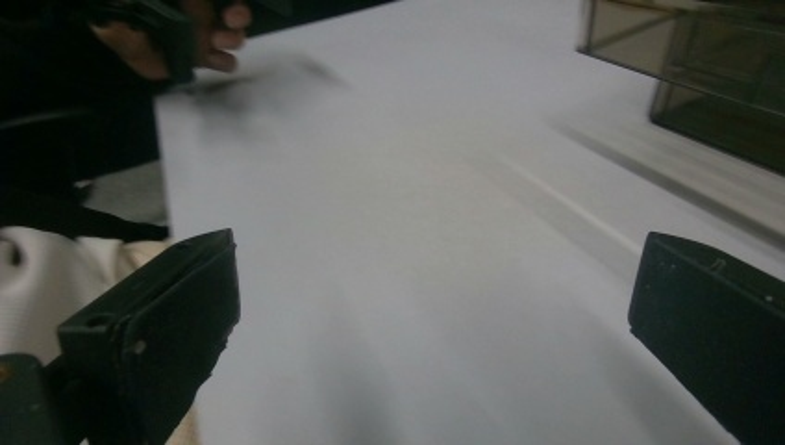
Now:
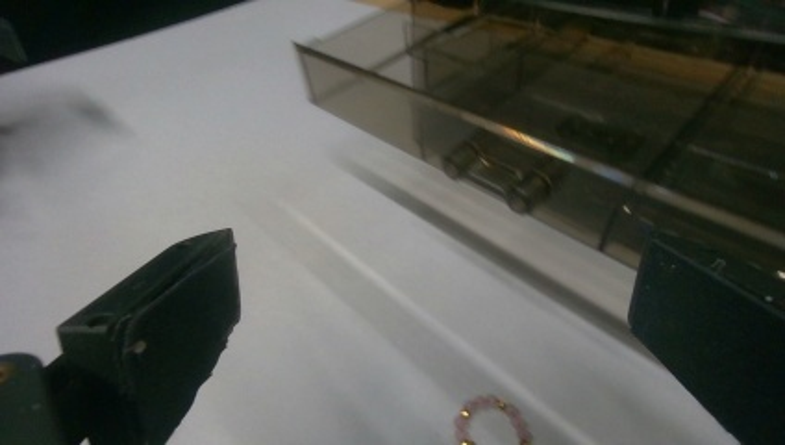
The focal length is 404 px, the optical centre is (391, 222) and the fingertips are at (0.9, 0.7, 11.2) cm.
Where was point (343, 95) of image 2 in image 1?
[626, 41]
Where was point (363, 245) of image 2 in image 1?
[602, 207]
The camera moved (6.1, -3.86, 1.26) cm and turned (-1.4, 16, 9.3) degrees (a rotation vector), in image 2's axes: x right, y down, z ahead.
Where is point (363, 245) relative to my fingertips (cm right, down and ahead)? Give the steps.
Same point in image 1: (602, 207)
Lens distortion: small
Corrected for the turn = (602, 207) rotated by (1.4, -16, -9.3) degrees = (469, 177)
Shift in x = 469 - 363 = 106 px
Pixels from centre = 469 - 391 = 78 px
Depth = (focal length * move right - pixels from centre * move ahead) / shift = (404 * 6.1 - 78 * 1.26) / 106 = (2464.4 - 98.28) / 106 = 2366.12 / 106 = 22.3 cm
Right of the camera = (x - centre x) * depth / focal length = (363 - 391) * 22.3 / 404 = -1.5 cm
Down from the camera = (y - centre y) * depth / focal length = (245 - 222) * 22.3 / 404 = 1.3 cm
From the fingertips = (right, down, depth) - fingertips = (-1.5, 1.3, 22.3) - (0.9, 0.7, 11.2) = (-2.4, 0.6, 11.1) cm
If I closed now, would that point be between the fingertips? no
